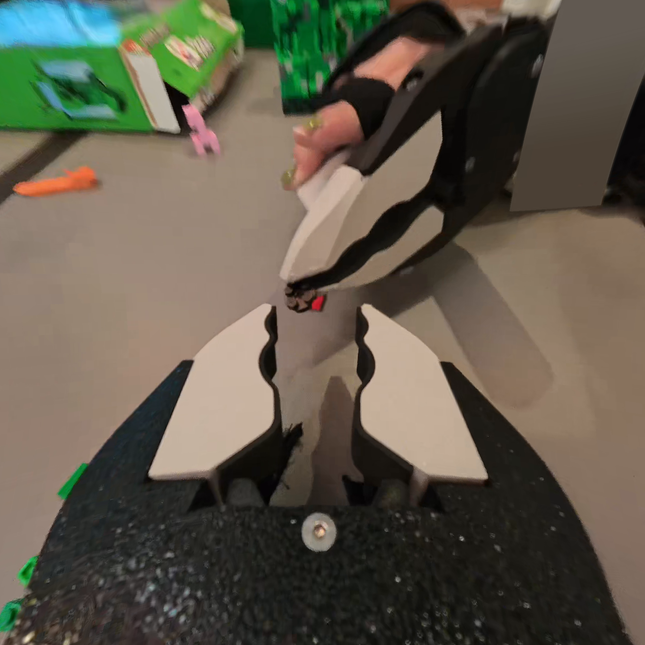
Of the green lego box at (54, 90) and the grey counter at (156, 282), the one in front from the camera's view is the grey counter.
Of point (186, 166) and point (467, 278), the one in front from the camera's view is point (467, 278).
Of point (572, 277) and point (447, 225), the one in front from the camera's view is point (447, 225).
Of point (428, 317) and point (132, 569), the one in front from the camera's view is point (132, 569).
